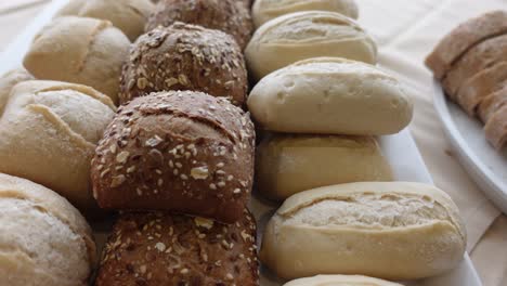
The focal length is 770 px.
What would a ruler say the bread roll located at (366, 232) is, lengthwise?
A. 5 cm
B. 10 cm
B
